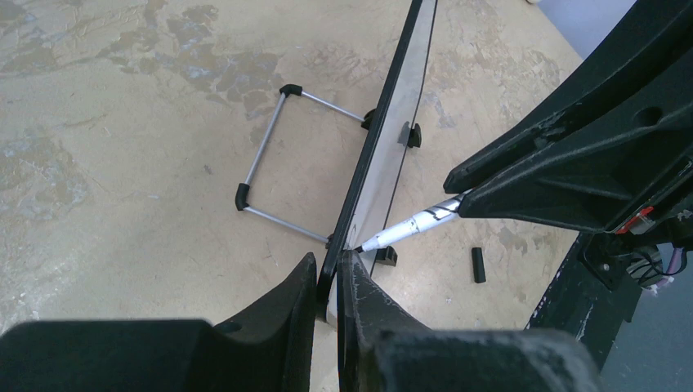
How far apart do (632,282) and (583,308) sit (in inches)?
4.23

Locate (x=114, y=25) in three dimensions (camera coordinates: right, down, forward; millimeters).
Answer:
(-236, -172, 345)

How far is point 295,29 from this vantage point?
0.42m

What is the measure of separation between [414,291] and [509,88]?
0.35 metres

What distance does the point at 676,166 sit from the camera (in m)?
0.15

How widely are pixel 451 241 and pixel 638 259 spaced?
307mm

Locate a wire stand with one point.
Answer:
[265, 140]

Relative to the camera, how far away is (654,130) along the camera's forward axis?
14.0 cm

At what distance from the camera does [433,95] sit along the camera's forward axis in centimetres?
46.9

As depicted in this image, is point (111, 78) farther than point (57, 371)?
Yes

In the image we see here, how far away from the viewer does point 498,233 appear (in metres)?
0.44

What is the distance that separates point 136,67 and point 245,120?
114 mm

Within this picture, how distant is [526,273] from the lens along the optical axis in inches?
17.36

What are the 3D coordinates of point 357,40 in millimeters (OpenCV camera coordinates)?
(7, -204, 449)

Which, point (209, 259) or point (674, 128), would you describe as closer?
point (674, 128)

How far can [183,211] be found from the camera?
32.0cm

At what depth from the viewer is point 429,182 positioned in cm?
42.6

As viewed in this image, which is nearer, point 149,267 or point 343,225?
point 343,225
